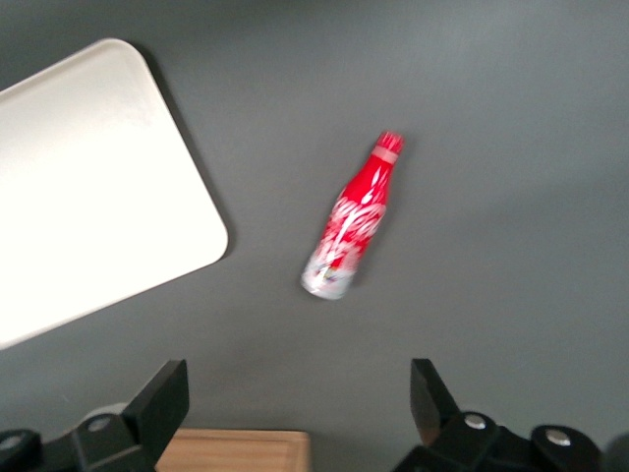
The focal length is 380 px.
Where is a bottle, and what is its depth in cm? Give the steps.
Pixel: (357, 213)
Endpoints: (317, 295), (395, 134)
Size in the image = √((395 − 317)² + (295 − 134)²) = 179 px
Actual size ≈ 19.2 cm
Distance = focal length × actual size ÷ size in the image = 380 × 19.2 ÷ 179 = 40.8 cm
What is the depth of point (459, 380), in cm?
48.6
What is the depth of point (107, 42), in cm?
40.2
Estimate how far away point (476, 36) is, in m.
0.394
